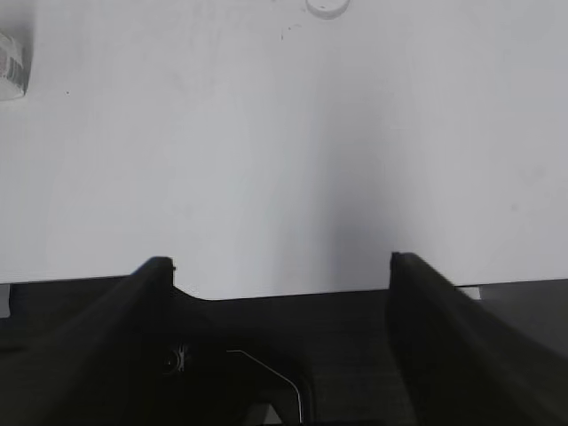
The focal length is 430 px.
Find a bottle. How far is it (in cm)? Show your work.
Pixel: (11, 67)
Edge pixels: (14, 38), (14, 98)
Size in the image = 98 − 38 = 60 px
True size ≈ 5.2 cm
Depth = focal length × true size ÷ size in the image = 430 × 5.2 ÷ 60 = 37.3 cm
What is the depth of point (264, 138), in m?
0.37
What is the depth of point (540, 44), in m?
0.37
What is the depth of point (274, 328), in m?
1.17
